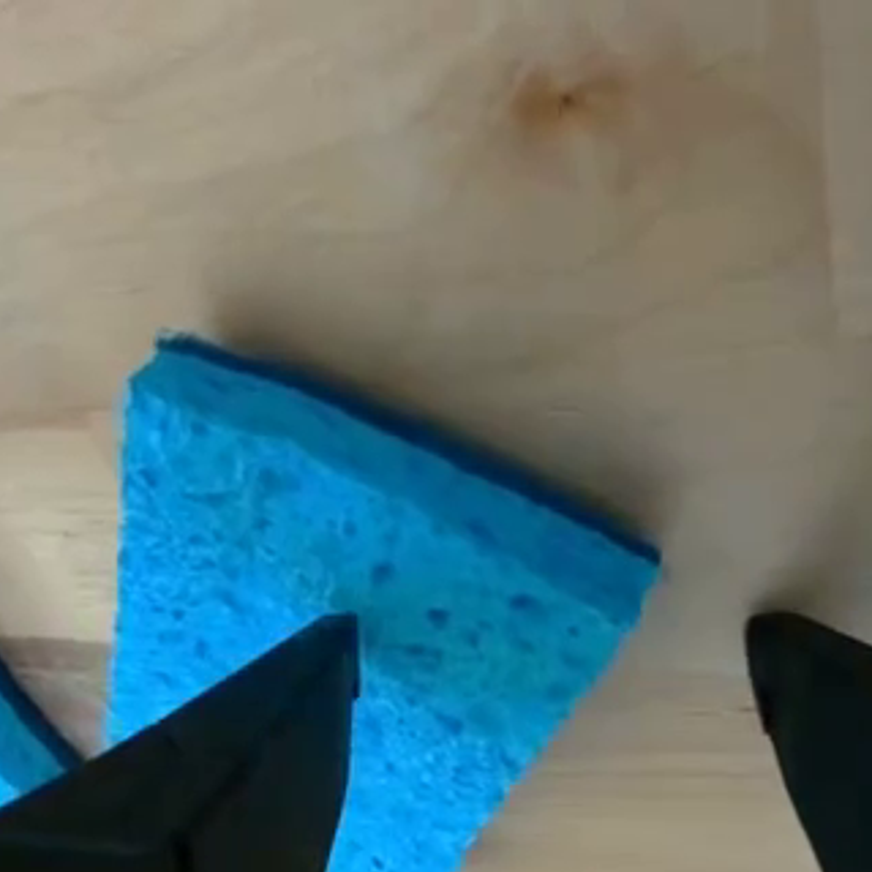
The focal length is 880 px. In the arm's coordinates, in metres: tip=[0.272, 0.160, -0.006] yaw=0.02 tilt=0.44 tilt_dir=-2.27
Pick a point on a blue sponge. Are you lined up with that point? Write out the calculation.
Blue sponge: pixel (312, 513)
Spot straight below the gripper: (555, 645)
Gap right in the image ≈ -0.028 m
Gap up in the image ≈ 0.020 m
Image right, in the arm's axes = (cos(yaw), sin(yaw)) = (cos(0.02), sin(0.02)) = (1.000, 0.020)
Image up, in the arm's axes = (-sin(yaw), cos(yaw)) = (-0.020, 1.000)
Move = gap right × image right + gap up × image up = -0.028 × (1.000, 0.020) + 0.020 × (-0.020, 1.000) = (-0.028, 0.019) m
New position = tip + move = (0.272, 0.160) + (-0.028, 0.019) = (0.244, 0.179) m
Distance to move = √((-0.028)² + 0.019²) = 0.034 m
Lined up (within 0.02 m)? 0.034 ≥ 0.02, so no
